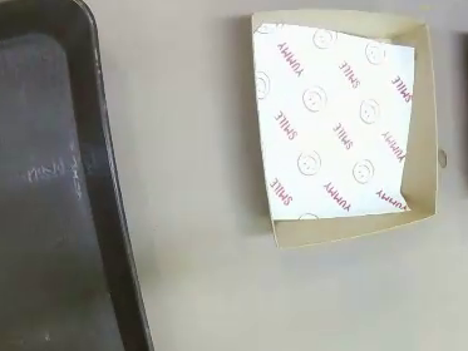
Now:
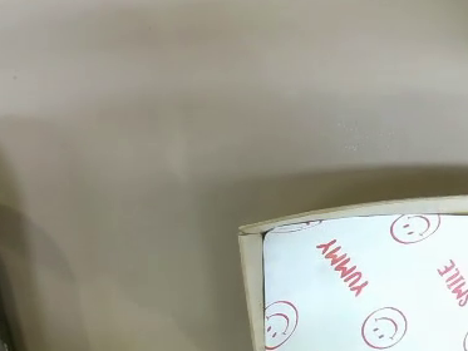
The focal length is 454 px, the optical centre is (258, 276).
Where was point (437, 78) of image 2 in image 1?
out of view
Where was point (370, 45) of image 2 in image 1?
out of view
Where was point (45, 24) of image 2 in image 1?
out of view
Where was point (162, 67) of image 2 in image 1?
out of view
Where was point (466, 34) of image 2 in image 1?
out of view
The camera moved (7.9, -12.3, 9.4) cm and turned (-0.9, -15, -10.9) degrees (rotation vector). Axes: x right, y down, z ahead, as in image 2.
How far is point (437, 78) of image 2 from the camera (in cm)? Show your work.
Same point in image 1: out of view, so can't triangulate
Estimated depth ≈ 13.5 cm
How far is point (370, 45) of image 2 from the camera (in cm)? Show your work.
Same point in image 1: out of view, so can't triangulate
Estimated depth ≈ 13.1 cm
